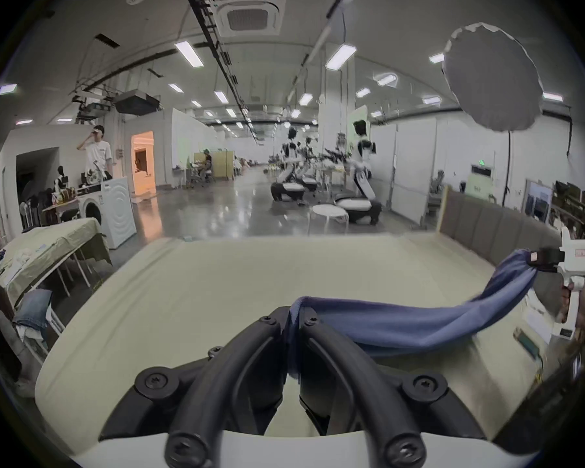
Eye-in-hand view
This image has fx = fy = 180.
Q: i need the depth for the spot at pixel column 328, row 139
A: approximately 5.50 metres
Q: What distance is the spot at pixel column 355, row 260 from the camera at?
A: approximately 0.79 metres
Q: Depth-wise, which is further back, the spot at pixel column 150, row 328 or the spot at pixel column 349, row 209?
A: the spot at pixel column 349, row 209
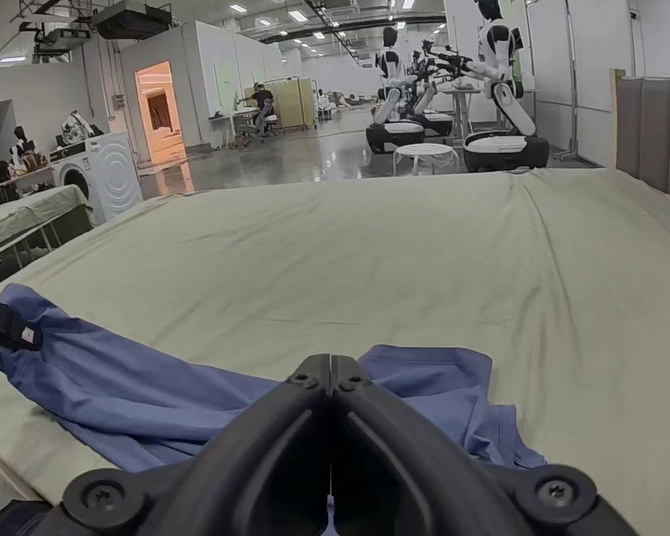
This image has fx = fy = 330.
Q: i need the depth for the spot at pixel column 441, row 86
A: approximately 4.19 metres
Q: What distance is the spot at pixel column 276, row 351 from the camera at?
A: approximately 0.41 metres
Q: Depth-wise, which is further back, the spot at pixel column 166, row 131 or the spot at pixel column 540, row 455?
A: the spot at pixel column 166, row 131
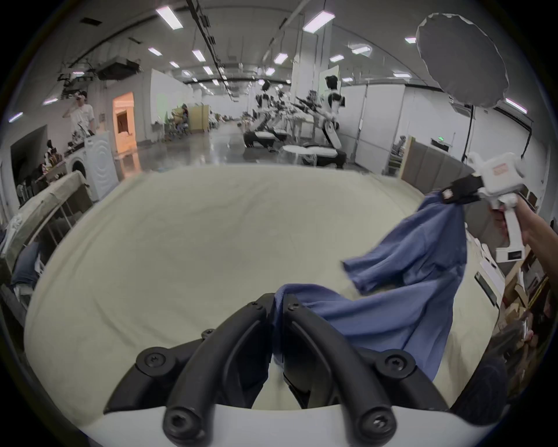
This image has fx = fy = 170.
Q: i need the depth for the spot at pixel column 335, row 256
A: approximately 0.35 metres
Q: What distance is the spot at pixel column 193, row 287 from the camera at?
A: approximately 0.25 metres
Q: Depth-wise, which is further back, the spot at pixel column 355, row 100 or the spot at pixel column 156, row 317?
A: the spot at pixel column 355, row 100
